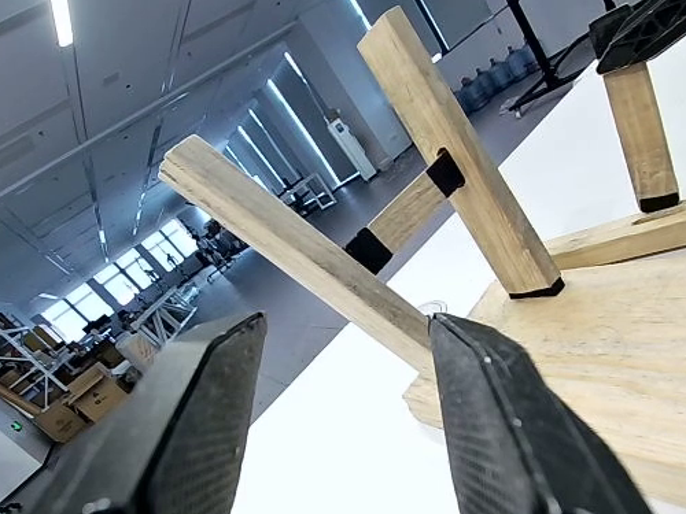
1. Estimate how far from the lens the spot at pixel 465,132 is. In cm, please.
About 28.1 cm from the camera.
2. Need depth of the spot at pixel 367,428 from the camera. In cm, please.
Looks like 32.3 cm.
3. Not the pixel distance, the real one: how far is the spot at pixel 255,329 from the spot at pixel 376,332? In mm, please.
Around 154 mm, point to point.
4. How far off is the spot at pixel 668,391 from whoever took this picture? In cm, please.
Around 17.0 cm.
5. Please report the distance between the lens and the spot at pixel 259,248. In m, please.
Somewhere near 0.223 m.
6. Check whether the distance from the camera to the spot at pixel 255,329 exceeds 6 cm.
yes
